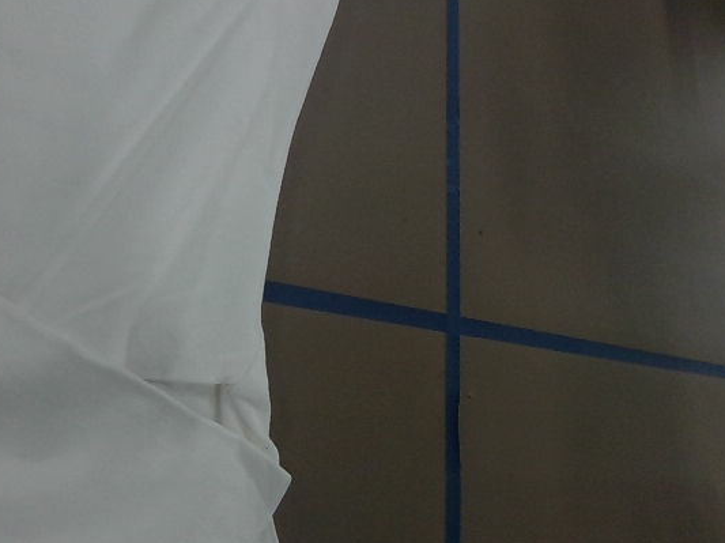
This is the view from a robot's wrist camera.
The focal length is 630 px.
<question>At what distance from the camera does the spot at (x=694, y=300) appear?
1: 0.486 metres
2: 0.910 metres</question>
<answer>1</answer>
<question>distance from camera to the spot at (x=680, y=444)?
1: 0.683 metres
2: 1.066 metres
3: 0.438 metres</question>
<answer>3</answer>
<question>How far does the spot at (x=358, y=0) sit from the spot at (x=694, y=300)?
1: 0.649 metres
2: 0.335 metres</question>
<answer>2</answer>
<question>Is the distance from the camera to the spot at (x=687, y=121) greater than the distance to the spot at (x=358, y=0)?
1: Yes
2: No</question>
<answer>1</answer>
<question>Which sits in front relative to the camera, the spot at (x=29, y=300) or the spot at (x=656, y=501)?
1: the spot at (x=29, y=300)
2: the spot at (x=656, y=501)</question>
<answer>1</answer>
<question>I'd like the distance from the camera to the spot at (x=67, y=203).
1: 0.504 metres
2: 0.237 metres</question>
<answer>2</answer>
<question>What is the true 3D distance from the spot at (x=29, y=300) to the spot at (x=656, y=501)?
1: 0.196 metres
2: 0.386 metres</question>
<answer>2</answer>
